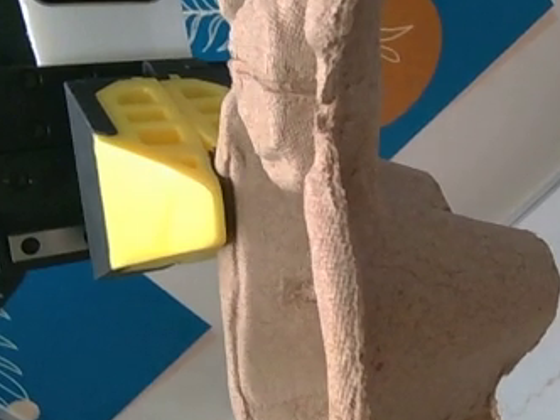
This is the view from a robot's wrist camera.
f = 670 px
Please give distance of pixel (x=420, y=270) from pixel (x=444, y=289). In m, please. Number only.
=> 0.006
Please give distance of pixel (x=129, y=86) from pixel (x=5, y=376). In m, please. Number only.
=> 0.672
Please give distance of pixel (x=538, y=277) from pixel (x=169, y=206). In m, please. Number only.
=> 0.088
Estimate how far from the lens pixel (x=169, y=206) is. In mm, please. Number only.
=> 159
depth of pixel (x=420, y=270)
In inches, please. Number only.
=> 3.6
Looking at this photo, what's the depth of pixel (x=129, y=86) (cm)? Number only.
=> 19.3
